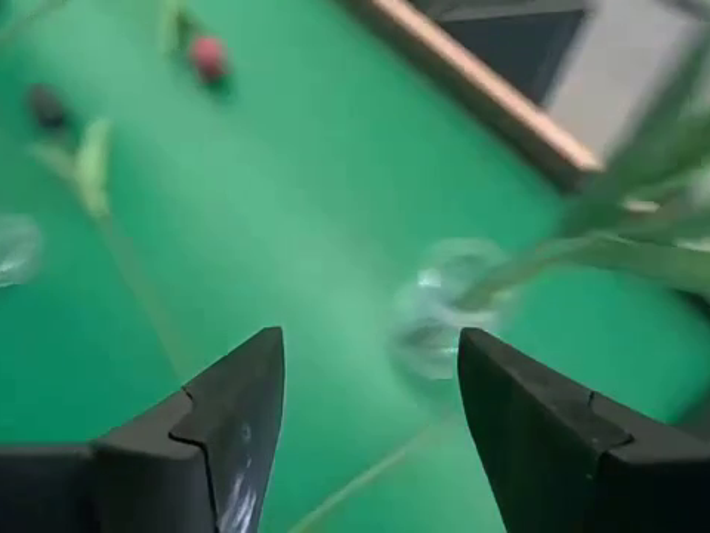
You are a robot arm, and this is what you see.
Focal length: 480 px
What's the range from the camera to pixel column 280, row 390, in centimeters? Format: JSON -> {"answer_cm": 9.9}
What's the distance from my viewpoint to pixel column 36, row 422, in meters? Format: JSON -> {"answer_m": 0.354}
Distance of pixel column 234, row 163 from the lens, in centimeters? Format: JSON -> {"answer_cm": 43.3}
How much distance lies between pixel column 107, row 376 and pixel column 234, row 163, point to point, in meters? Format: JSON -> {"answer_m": 0.211}
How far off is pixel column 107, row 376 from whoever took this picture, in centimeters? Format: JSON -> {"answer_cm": 36.5}
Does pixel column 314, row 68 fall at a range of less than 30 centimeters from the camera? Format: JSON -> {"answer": false}
